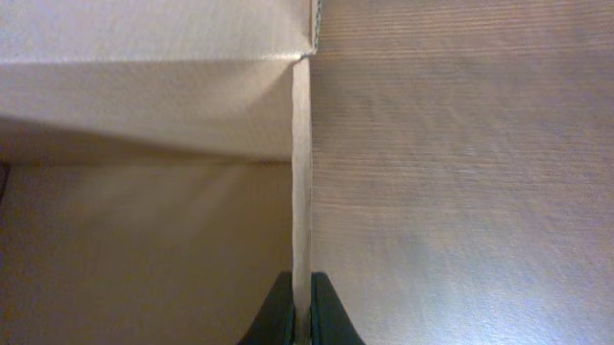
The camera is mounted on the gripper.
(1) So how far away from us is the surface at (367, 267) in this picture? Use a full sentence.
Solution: The surface at (367, 267) sits 18.3 cm from the camera.
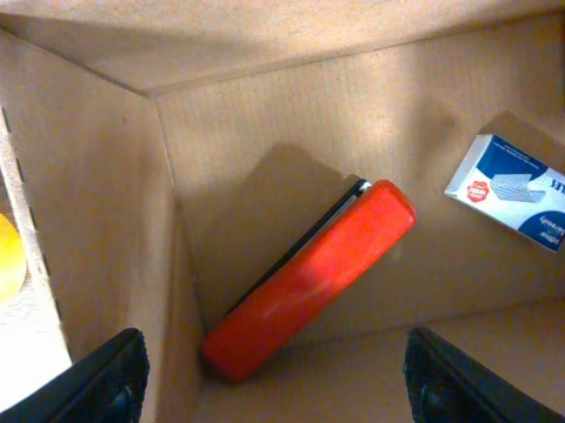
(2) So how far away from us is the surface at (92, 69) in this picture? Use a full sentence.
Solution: The surface at (92, 69) sits 11.8 cm from the camera.
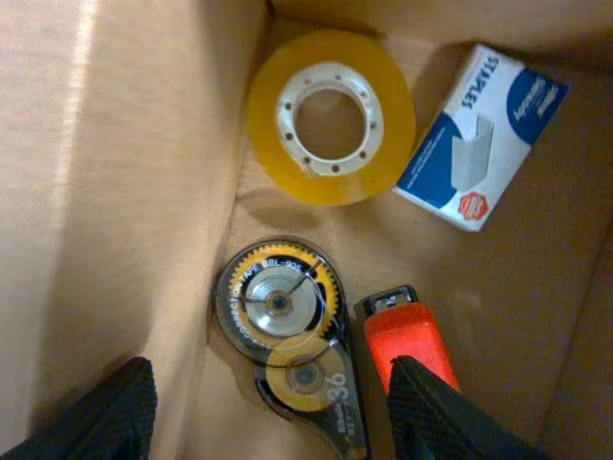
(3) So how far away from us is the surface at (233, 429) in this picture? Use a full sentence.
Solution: The surface at (233, 429) sits 17.0 cm from the camera.
